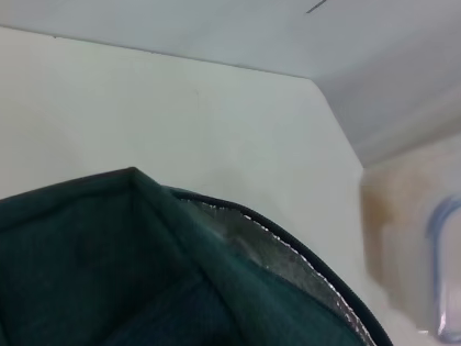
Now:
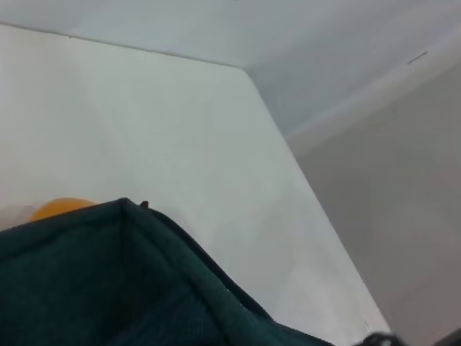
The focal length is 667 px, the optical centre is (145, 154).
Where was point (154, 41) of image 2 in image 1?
[225, 53]
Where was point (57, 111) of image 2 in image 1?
[134, 122]
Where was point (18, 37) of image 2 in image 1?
[98, 52]
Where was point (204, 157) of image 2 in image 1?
[273, 167]
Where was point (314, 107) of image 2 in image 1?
[384, 116]
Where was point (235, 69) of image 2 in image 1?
[304, 80]
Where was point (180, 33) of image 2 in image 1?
[251, 46]
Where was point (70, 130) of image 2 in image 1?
[146, 140]
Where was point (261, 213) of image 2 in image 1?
[330, 223]
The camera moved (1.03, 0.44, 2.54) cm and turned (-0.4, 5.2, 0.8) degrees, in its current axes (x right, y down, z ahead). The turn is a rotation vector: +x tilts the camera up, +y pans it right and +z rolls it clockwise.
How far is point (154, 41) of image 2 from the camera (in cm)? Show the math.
Same point in image 1: (225, 53)
Lens distortion: small
Without the rotation = (225, 53) rotated by (0.4, -5.2, -0.8) degrees = (163, 48)
Parallax in x = 163 - 154 = 9 px, too small to triangulate
Depth by eye: about 72.5 cm
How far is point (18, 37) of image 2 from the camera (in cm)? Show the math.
Same point in image 1: (98, 52)
Lens distortion: small
Without the rotation = (98, 52) rotated by (0.4, -5.2, -0.8) degrees = (35, 47)
Parallax in x = 35 - 18 = 17 px
Pixels from centre = 35 - 145 = -110 px
Depth = (focal length * move right - pixels from centre * move ahead) / parallax = (667 * 1.03 - (-110) * 2.54) / 17 = (687.01 - (-279.4)) / 17 = 966.41 / 17 = 56.8 cm
